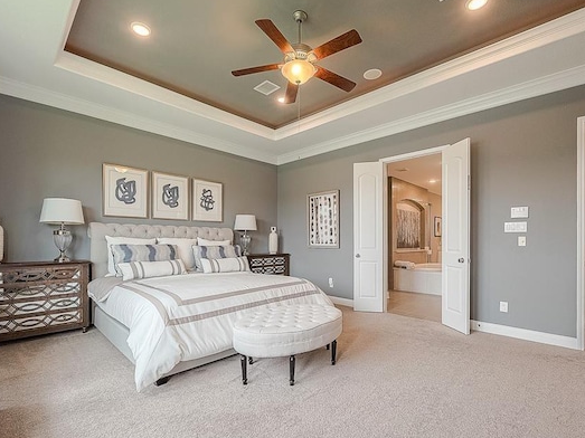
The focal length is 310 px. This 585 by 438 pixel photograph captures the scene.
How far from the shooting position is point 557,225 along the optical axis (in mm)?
3282

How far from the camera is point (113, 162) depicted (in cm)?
426

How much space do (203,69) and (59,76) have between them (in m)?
1.51

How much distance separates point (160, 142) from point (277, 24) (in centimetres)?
276

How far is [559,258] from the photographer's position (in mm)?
3265

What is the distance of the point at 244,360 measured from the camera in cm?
242

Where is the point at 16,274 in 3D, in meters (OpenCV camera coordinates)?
(-2.82, 0.56, 3.18)

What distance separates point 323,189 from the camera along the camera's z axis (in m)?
5.60

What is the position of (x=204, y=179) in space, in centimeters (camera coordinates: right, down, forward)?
(-150, -68, 524)

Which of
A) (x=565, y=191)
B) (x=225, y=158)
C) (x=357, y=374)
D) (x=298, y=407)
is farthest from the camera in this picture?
(x=225, y=158)

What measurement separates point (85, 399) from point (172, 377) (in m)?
0.59

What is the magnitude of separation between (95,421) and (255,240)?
4213mm

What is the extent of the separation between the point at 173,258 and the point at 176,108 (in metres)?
2.00

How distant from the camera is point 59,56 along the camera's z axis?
3080 millimetres

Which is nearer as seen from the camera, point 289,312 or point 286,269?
point 289,312

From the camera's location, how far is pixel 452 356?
294 centimetres

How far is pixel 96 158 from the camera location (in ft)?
13.5

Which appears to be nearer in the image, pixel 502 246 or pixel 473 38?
pixel 473 38

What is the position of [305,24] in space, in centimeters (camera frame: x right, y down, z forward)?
(12, -179, 280)

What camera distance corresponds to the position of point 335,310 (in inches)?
117

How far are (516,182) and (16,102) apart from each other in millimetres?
5847

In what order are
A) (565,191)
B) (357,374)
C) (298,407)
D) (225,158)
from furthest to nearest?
(225,158) → (565,191) → (357,374) → (298,407)

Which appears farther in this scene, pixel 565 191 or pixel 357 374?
pixel 565 191
